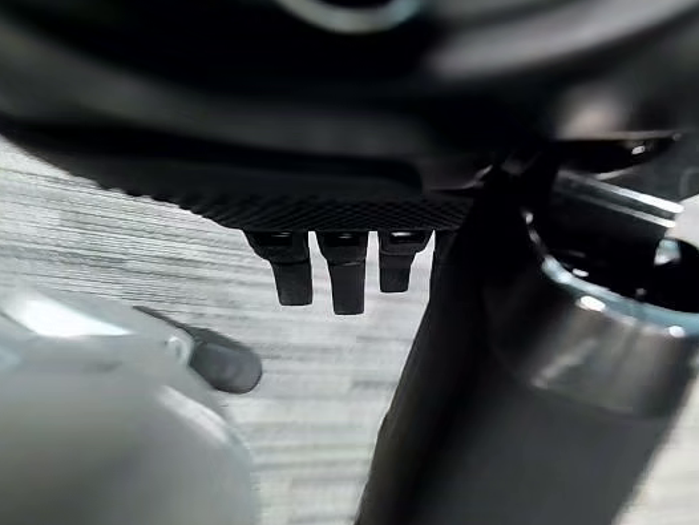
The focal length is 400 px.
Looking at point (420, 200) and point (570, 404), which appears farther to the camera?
point (420, 200)

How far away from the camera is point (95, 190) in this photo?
533 millimetres

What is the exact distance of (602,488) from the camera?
0.059 metres

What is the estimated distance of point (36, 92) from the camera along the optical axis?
5.6 centimetres

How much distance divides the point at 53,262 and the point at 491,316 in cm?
59.5

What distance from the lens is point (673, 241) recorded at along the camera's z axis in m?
0.058

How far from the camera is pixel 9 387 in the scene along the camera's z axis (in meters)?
0.215

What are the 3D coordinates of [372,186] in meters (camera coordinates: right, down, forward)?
(0.004, -0.013, 0.072)

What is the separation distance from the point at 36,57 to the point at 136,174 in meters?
0.019

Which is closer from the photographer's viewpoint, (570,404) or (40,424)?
(570,404)

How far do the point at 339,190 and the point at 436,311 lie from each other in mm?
28

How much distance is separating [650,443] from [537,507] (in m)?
0.020

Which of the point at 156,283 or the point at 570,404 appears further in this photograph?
the point at 156,283

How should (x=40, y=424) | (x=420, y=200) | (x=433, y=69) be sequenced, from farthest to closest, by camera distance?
(x=40, y=424), (x=420, y=200), (x=433, y=69)

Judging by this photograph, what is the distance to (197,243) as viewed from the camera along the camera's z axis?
21.73 inches

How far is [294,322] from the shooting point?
0.572 metres

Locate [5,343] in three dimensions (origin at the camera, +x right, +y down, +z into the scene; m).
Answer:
(-0.187, 0.045, 0.242)

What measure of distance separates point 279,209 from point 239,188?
0.012 meters

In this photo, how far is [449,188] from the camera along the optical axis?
70 millimetres

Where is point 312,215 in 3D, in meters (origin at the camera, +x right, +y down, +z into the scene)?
(-0.007, -0.010, 0.087)

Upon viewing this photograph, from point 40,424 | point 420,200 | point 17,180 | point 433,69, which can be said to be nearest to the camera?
point 433,69

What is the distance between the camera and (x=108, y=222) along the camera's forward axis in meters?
0.537

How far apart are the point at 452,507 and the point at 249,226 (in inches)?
2.76
